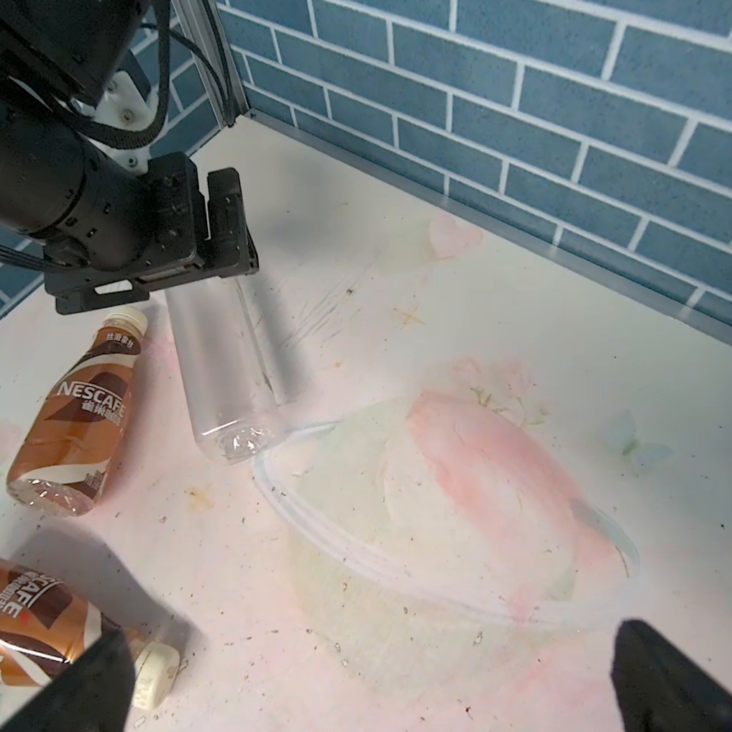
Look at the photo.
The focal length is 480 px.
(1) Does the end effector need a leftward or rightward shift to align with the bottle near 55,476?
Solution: Left
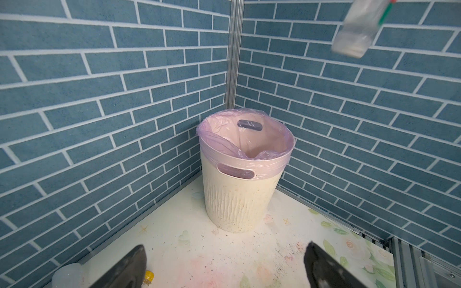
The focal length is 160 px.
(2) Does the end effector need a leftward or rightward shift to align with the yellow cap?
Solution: Left
